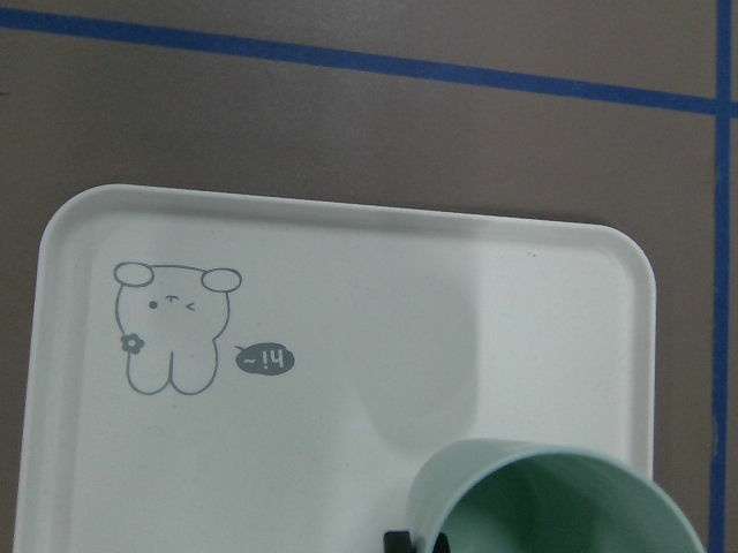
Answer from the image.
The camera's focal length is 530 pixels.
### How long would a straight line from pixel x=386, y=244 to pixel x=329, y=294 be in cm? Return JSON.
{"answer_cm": 3.9}

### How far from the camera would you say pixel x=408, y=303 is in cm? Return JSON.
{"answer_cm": 27.7}

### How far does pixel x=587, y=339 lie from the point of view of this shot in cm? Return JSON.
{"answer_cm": 29.0}

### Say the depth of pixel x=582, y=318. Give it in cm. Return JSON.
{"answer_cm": 29.0}

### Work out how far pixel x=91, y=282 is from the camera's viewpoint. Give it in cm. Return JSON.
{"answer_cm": 25.4}

